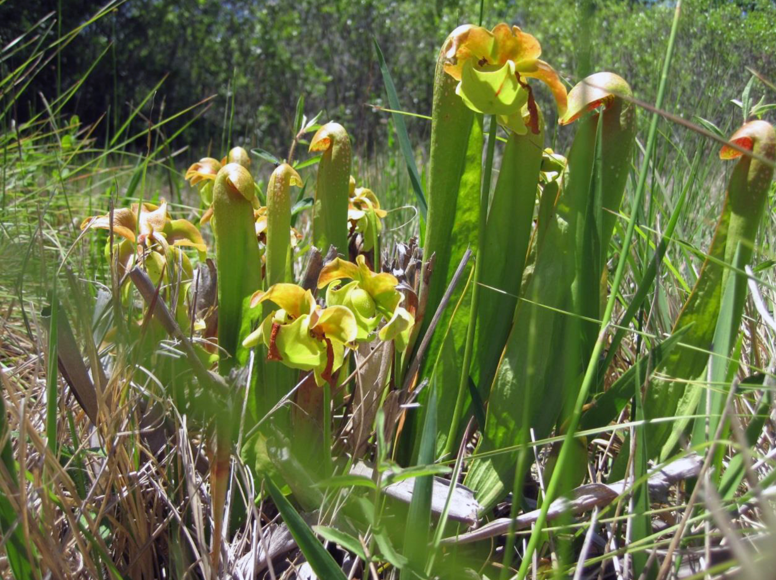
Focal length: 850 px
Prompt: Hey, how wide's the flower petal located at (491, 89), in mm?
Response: about 26 millimetres

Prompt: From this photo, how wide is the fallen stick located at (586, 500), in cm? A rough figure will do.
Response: about 1 centimetre

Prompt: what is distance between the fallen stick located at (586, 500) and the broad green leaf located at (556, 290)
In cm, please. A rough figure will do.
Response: about 9 centimetres

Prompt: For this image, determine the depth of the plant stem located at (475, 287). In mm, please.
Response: about 348 millimetres

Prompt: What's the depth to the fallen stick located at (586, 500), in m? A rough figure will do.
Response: about 0.34 metres

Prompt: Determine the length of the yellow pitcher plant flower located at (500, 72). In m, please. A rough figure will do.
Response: about 0.05 metres

